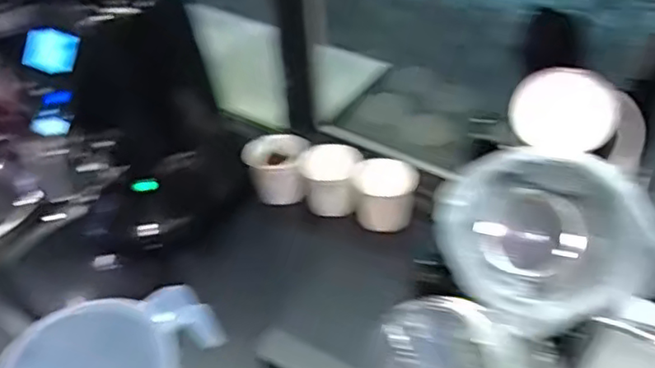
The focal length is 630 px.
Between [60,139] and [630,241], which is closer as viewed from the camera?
[630,241]

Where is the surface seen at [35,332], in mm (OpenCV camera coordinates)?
(-235, 119, 511)

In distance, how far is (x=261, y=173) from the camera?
0.874 meters

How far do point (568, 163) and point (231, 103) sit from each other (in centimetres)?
58.7

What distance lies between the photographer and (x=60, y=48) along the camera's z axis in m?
0.659

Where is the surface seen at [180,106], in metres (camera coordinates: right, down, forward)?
(-0.195, -0.102, 0.834)

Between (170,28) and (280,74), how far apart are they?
0.183 meters

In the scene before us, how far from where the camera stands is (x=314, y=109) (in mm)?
975

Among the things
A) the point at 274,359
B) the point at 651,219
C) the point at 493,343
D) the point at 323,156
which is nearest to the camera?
the point at 651,219

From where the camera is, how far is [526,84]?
0.404m

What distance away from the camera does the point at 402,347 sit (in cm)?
41.7

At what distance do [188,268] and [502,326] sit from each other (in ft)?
1.623

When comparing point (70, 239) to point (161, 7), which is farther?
point (70, 239)

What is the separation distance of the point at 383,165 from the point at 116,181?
1.102 ft

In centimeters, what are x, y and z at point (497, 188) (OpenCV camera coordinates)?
(12.0, 0.3, 44.4)

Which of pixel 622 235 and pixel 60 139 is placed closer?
pixel 622 235

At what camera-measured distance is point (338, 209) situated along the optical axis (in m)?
0.852

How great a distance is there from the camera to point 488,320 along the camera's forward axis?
15.91 inches

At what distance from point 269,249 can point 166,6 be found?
0.334m

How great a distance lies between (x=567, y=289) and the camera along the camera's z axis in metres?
0.403

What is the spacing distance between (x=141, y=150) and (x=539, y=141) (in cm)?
54.1

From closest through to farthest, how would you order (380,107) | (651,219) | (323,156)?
(651,219), (323,156), (380,107)

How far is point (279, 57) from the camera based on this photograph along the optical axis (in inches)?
35.17
